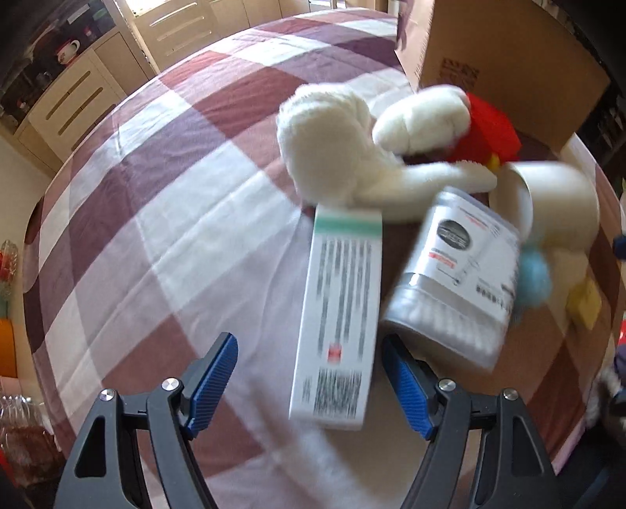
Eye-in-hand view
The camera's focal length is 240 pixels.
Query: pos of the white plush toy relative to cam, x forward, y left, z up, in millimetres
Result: (104, -12, 57)
